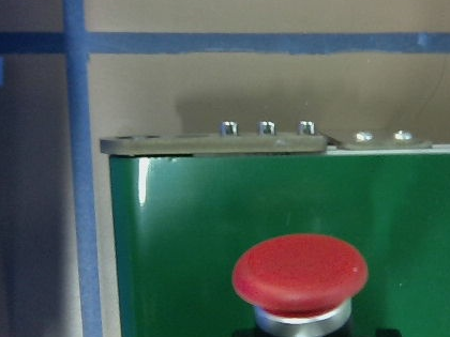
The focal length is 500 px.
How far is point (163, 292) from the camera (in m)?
0.18
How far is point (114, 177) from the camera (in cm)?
18.0
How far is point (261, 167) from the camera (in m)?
0.18
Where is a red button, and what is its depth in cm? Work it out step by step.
Position in the image: (300, 276)
Edges: (233, 276), (366, 276)
Size in pixels = 366 - 233 = 133 px
Real size ~ 3.8 cm
Depth = focal length * real size / size in pixels = 500 * 3.8 / 133 = 14.3 cm
